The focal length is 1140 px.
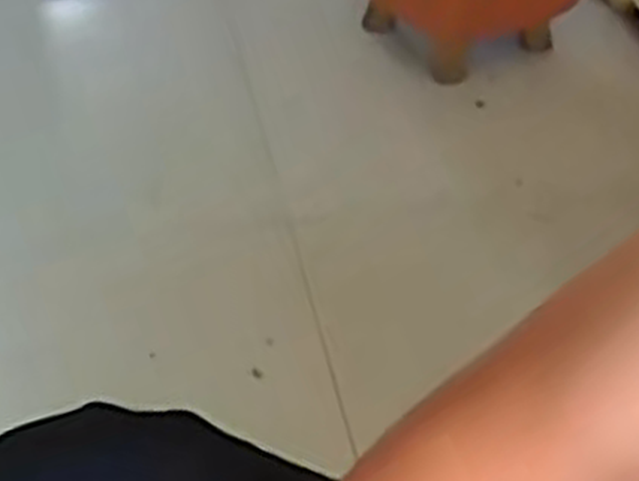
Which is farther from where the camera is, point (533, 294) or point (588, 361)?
point (533, 294)

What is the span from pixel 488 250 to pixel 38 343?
0.566 metres

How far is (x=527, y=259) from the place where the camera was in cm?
146.0

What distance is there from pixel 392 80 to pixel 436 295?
281mm

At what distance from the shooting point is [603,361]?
13.36 inches

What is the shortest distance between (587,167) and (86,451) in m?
1.142

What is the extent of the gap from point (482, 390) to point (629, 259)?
0.220 ft

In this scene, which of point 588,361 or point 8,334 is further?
point 8,334

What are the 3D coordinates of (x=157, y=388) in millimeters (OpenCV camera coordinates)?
(-184, 169, 1299)

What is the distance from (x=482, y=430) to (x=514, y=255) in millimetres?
1097

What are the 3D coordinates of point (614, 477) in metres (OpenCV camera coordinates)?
(0.091, 0.073, 0.350)

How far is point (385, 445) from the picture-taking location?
0.392m

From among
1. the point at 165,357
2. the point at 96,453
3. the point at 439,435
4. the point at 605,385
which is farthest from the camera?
the point at 165,357

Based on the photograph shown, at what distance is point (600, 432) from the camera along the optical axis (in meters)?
0.345

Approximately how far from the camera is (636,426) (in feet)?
1.111

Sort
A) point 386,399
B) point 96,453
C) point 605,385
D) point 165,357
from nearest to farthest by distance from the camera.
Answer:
1. point 605,385
2. point 96,453
3. point 165,357
4. point 386,399

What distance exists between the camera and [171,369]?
129.2 centimetres

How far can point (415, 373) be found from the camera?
1.435 metres

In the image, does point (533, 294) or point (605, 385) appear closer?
point (605, 385)

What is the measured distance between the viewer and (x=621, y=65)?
1.544 m

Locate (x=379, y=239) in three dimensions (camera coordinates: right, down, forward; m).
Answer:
(0.072, -0.002, 1.357)

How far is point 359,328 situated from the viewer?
4.546 ft

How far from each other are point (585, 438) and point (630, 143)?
1.232m
